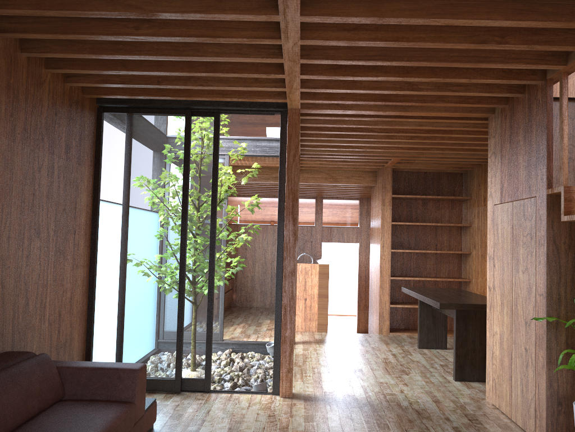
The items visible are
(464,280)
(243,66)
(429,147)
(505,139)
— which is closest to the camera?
(243,66)

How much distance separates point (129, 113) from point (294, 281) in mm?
1912

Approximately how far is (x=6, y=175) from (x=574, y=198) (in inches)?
129

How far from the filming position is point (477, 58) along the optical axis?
2928mm

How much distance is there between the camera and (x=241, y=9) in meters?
2.38

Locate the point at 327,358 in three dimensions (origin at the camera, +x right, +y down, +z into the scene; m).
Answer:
(0.34, 1.48, 5.29)

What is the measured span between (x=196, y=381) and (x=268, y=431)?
3.30 feet

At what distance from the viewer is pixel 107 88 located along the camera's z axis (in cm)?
379

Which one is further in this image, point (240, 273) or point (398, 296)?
point (240, 273)

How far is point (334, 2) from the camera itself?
2.38 meters

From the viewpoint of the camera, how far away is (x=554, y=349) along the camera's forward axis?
307 centimetres

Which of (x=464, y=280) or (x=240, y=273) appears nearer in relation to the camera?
(x=464, y=280)

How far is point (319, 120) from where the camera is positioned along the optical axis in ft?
14.9

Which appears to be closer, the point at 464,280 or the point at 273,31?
the point at 273,31

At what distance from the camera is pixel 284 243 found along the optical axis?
13.0 ft

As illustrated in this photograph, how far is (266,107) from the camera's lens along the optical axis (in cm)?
403

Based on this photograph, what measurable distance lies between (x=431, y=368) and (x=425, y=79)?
3.03 metres

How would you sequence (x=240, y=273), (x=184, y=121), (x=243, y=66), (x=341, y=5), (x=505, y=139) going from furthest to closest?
1. (x=240, y=273)
2. (x=184, y=121)
3. (x=505, y=139)
4. (x=243, y=66)
5. (x=341, y=5)

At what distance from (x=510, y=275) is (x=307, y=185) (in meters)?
4.56

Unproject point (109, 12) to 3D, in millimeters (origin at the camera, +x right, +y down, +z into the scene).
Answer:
(-892, -991, 2389)

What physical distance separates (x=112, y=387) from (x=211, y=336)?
4.07 ft

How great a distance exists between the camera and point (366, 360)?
5.26 m

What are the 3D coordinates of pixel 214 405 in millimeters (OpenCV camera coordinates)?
(-597, 1377, 3674)
